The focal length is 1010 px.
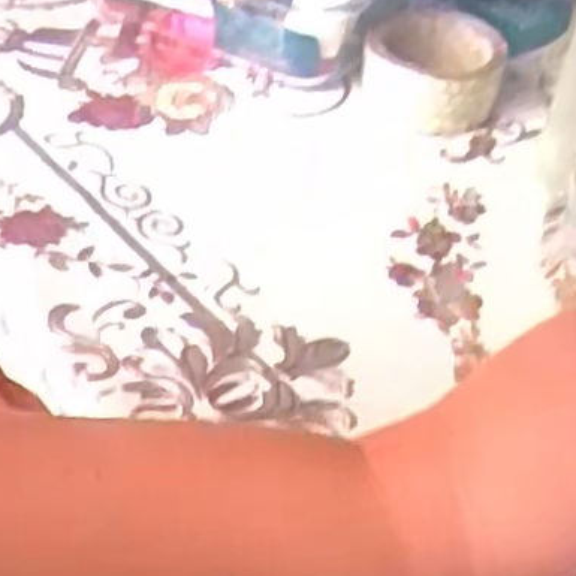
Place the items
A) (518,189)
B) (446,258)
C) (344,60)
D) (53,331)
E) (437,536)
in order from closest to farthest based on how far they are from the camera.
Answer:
(437,536) < (53,331) < (446,258) < (518,189) < (344,60)

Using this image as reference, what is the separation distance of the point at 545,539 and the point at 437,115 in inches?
16.44

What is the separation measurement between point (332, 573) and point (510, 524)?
44 mm

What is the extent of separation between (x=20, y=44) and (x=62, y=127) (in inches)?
4.18

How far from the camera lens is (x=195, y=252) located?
51.6 cm

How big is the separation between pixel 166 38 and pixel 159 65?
0.060 feet

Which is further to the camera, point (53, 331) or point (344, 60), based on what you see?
point (344, 60)

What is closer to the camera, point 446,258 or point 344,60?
point 446,258

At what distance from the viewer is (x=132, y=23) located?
683 mm

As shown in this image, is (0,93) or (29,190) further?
(0,93)

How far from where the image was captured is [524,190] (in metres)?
0.586

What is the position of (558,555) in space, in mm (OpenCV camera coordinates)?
(64, 63, 236)

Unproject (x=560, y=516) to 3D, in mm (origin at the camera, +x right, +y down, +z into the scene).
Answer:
(64, 54, 234)

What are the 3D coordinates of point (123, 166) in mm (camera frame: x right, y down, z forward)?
(-92, -67, 574)

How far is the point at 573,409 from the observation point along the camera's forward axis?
0.239 metres

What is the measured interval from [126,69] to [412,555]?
49.2 cm

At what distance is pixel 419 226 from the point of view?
1.816ft

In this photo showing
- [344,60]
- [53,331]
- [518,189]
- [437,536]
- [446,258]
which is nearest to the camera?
[437,536]

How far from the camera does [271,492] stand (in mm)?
239

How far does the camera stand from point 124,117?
61.2cm

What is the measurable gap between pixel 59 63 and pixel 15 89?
0.042m

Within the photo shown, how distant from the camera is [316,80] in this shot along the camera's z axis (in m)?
0.642

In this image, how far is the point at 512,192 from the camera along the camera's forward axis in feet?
1.916
